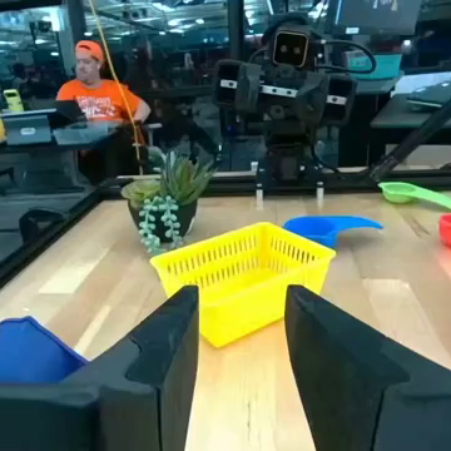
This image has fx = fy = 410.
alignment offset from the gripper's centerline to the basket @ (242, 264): right: 3 cm / down: 14 cm
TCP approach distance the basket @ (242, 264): 33 cm
